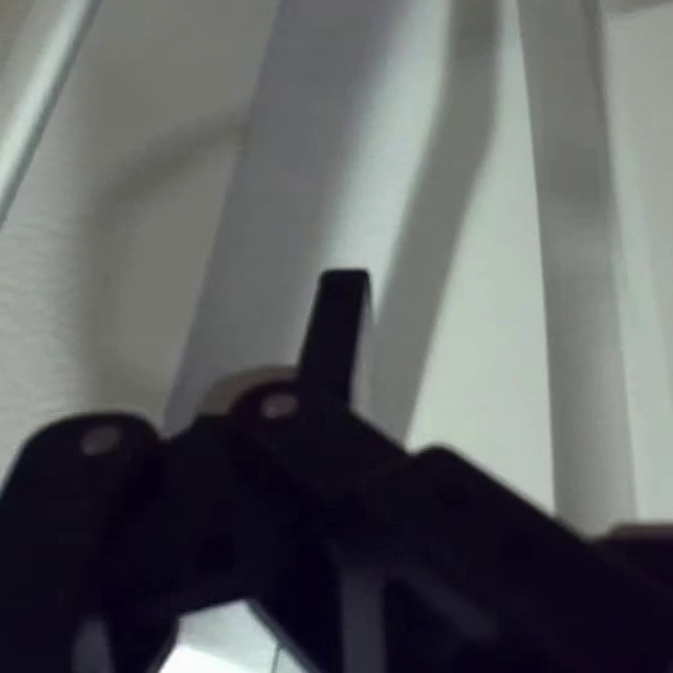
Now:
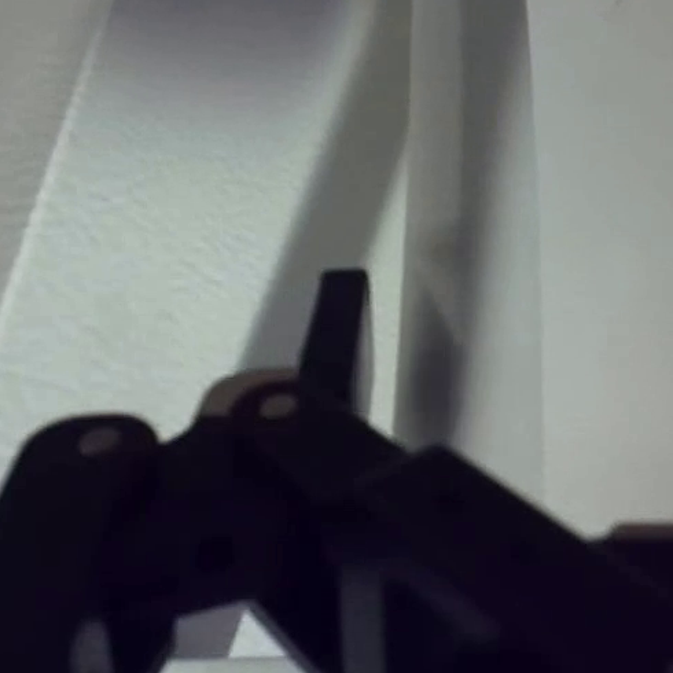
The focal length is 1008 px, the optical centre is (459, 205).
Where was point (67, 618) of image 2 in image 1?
on the gripper
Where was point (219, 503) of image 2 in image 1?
on the gripper
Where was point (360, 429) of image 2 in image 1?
on the gripper
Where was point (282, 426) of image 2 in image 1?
on the gripper
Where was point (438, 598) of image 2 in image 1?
on the gripper
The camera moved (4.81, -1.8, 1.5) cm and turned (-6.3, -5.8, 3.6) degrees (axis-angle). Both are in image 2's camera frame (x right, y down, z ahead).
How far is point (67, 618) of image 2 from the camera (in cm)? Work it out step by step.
Same point in image 1: it moves with the camera, so can't triangulate
Depth ≈ 8.3 cm
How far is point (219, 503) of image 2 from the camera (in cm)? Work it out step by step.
Same point in image 1: it moves with the camera, so can't triangulate
Depth ≈ 11.3 cm
